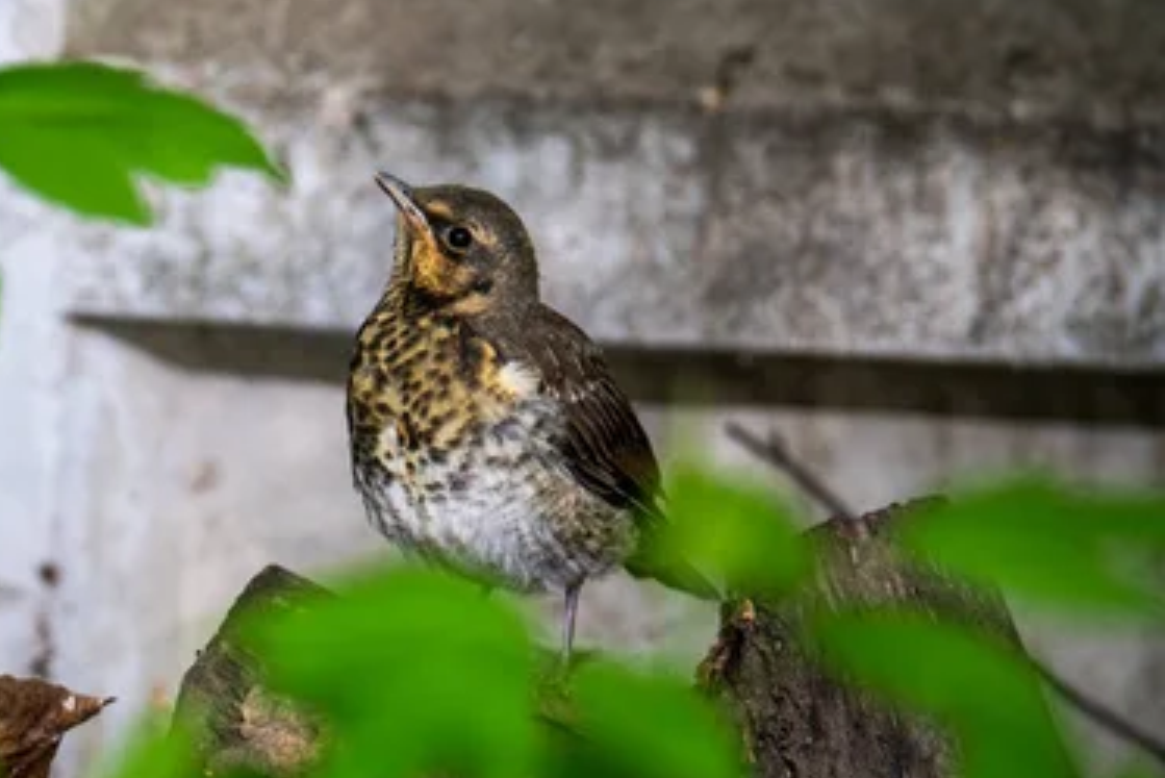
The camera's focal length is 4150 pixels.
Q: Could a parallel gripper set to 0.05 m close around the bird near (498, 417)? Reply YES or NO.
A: NO
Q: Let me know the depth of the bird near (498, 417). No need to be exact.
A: 114 cm
